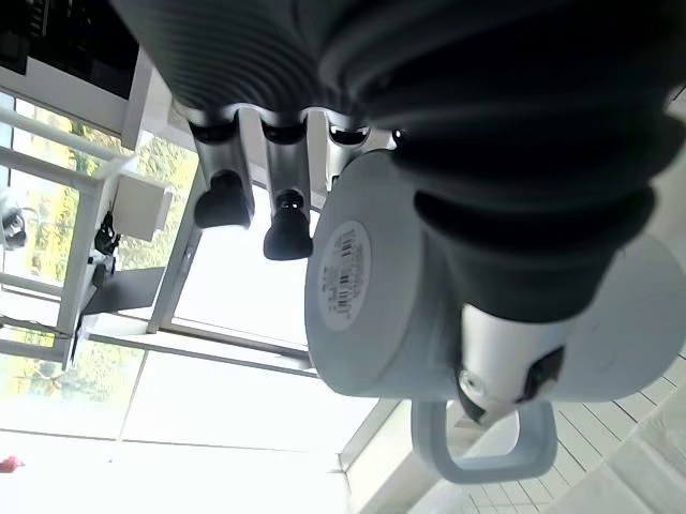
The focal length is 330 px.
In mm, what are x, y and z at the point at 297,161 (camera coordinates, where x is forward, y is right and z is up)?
(134, -21, 46)

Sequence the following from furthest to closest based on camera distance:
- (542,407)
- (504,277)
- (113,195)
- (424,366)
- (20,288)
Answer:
(20,288) > (113,195) > (542,407) > (424,366) > (504,277)

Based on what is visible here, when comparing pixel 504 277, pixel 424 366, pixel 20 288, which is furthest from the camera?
pixel 20 288

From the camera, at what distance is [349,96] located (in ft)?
0.228

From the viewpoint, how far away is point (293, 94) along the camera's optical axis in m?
0.092

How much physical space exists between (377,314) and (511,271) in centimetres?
4.1

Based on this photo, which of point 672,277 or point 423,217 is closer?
point 423,217

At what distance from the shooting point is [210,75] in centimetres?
8.4

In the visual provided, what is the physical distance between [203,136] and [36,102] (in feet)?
3.691

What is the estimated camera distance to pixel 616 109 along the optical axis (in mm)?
45

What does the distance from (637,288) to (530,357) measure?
0.056 m

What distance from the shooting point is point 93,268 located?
1115 millimetres

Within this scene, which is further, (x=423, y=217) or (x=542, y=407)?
(x=542, y=407)

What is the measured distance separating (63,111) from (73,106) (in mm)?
31

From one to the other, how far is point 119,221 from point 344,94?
131.8 cm

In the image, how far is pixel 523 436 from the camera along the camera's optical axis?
13.9 centimetres

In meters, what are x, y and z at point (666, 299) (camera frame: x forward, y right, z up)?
(0.107, 0.102, -0.008)

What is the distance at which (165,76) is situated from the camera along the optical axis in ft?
0.296

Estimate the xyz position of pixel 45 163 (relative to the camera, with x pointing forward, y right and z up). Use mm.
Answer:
(904, -839, 311)

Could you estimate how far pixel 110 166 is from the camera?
1.086m

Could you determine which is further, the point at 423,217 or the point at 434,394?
the point at 434,394

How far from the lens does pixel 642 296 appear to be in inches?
4.12

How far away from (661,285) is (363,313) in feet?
0.317
